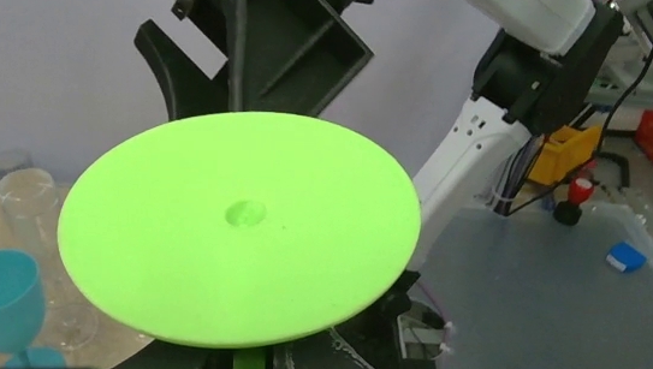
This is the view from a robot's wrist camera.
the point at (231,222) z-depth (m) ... 0.107
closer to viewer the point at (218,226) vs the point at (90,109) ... point at (218,226)
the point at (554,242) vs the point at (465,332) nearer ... point at (465,332)
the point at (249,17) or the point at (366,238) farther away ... point at (249,17)
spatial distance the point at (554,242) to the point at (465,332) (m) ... 0.270
